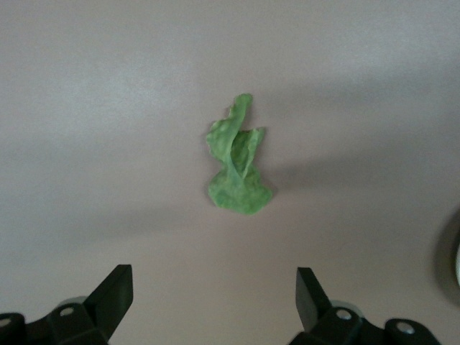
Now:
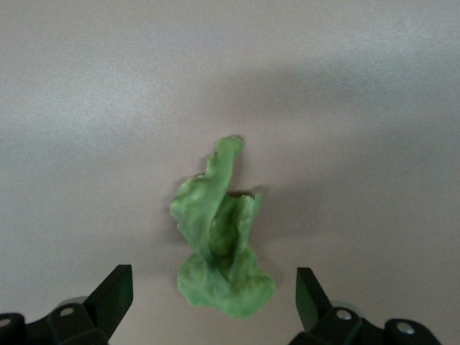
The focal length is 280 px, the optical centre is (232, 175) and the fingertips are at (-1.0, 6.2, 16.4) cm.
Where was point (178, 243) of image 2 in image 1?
[209, 164]
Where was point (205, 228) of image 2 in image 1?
[229, 145]
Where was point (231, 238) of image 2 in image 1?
[243, 154]
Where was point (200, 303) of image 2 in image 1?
[223, 205]
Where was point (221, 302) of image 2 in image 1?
[236, 195]
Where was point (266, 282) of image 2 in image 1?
[265, 189]
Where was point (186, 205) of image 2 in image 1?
[216, 134]
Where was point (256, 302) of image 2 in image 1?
[259, 200]
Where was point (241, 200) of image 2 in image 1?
[250, 132]
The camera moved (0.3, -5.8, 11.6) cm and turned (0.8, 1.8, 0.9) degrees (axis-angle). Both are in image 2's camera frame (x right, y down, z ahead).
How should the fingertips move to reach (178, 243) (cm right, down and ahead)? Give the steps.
Same point in image 1: (209, 164)
Lens distortion: small
Corrected for the turn = (209, 164) rotated by (-0.8, -1.8, -0.9) degrees = (200, 168)
Disparity in y = 168 - 243 = -75 px
Pixels from centre = 168 - 175 = -7 px
Depth = (focal length * move down - pixels from centre * move ahead) / disparity = (280 * (-5.8) - (-7) * 11.6) / (-75) = (-1624 - (-81.2)) / (-75) = -1542.8 / (-75) = 20.6 cm
Right of the camera = (x - centre x) * depth / focal length = (178 - 232) * 20.6 / 280 = -4.0 cm
Down from the camera = (y - centre y) * depth / focal length = (243 - 175) * 20.6 / 280 = 5.0 cm
Offset = (right, down, depth) - fingertips = (-4.0, 5.0, 20.6) - (-1.0, 6.2, 16.4) = (-3.0, -1.2, 4.2) cm
Between the fingers? no
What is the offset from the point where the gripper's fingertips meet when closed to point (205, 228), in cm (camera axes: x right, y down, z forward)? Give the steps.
Same point in image 1: (229, 145)
Lens distortion: small
Corrected for the turn = (229, 145) rotated by (-0.8, -1.8, -0.9) degrees = (220, 149)
Disparity in y = 149 - 228 = -79 px
Pixels from centre = 149 - 175 = -26 px
Depth = (focal length * move down - pixels from centre * move ahead) / disparity = (280 * (-5.8) - (-26) * 11.6) / (-79) = (-1624 - (-301.6)) / (-79) = -1322.4 / (-79) = 16.7 cm
Right of the camera = (x - centre x) * depth / focal length = (205 - 232) * 16.7 / 280 = -1.6 cm
Down from the camera = (y - centre y) * depth / focal length = (228 - 175) * 16.7 / 280 = 3.2 cm
Offset = (right, down, depth) - fingertips = (-1.6, 3.2, 16.7) - (-1.0, 6.2, 16.4) = (-0.6, -3.0, 0.3) cm
Between the fingers? no
